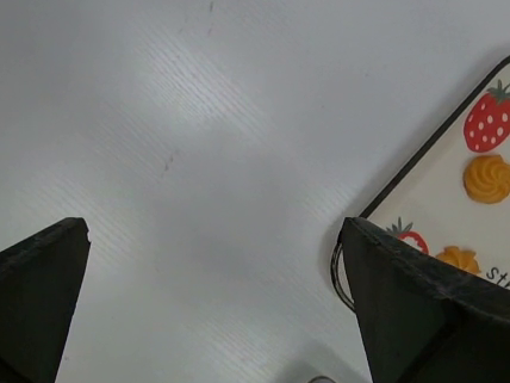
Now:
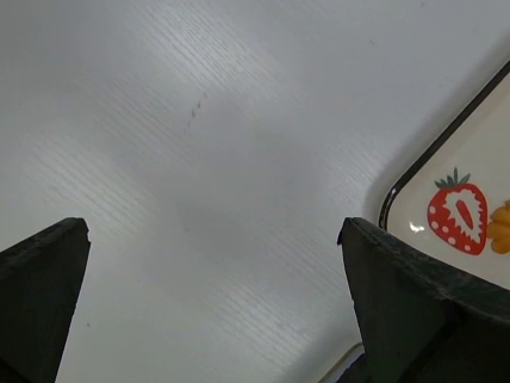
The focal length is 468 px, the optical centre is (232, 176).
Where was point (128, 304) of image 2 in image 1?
[103, 340]
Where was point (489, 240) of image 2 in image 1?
hidden
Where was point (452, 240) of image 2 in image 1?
hidden
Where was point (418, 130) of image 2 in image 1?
[366, 183]
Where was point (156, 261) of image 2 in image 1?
[130, 300]
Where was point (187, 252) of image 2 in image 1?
[159, 291]
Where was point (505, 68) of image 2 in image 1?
[439, 131]
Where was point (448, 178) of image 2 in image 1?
[393, 226]
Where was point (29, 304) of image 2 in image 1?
on the gripper
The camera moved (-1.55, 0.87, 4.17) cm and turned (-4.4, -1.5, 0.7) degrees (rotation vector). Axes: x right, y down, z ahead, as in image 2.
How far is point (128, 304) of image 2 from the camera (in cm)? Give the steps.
Same point in image 1: (103, 340)
Lens distortion: small
With the camera's turn undone = (103, 340) rotated by (4.4, 1.5, -0.7) degrees = (121, 301)
Parallax in x = 121 - 128 = -7 px, too small to triangulate
Estimated depth ~ 36.1 cm
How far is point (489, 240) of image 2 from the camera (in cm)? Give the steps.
Same point in image 1: hidden, so can't triangulate
Estimated depth ~ 35.6 cm
